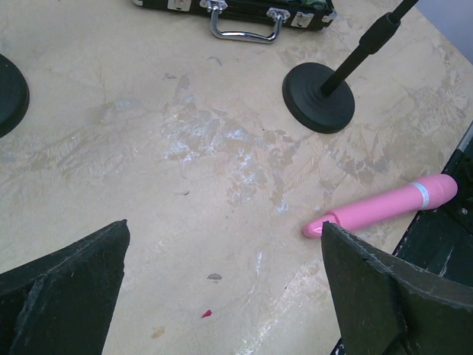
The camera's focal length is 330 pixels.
How far does the hand need to go straight ahead to be even with the pink mic at [431, 191] in inches?
=> roughly 7.1 inches
am i left of the pink mic at [431, 191]
Answer yes or no.
=> yes
